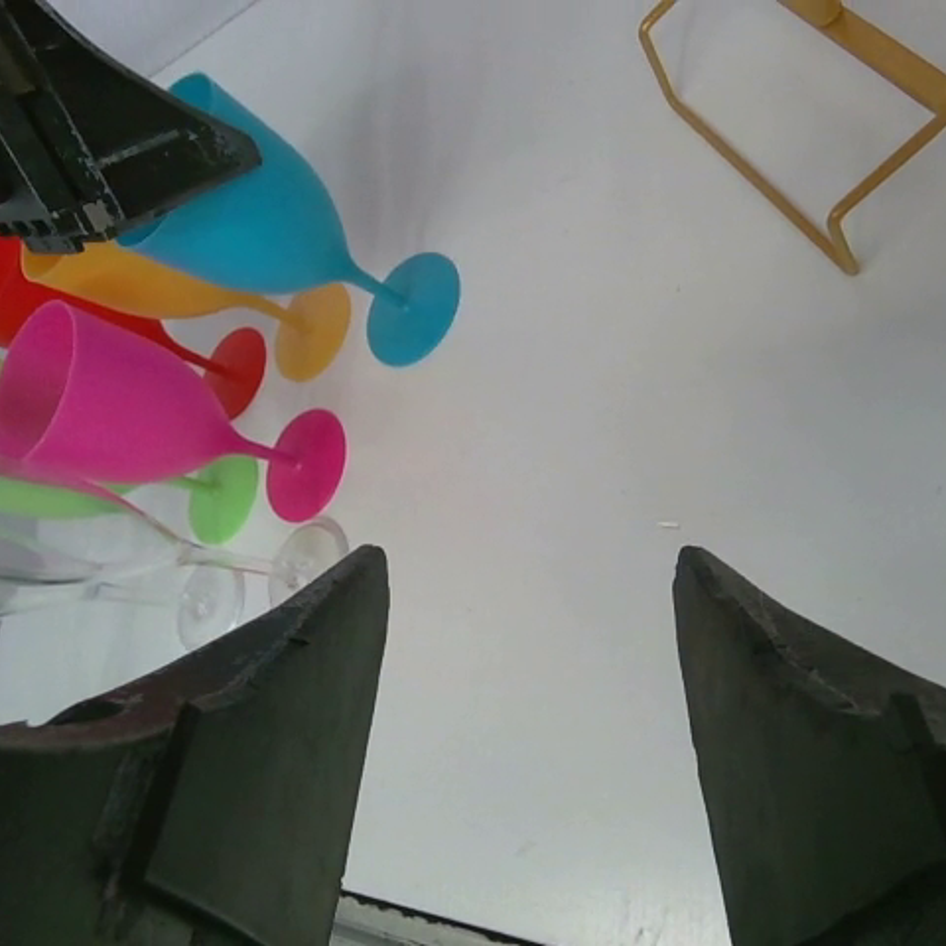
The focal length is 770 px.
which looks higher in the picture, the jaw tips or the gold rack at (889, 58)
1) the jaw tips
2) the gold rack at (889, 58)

2)

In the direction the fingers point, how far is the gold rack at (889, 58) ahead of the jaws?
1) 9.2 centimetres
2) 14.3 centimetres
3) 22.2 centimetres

3)

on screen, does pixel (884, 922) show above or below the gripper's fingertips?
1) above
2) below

2)

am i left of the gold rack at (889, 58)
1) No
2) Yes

2)

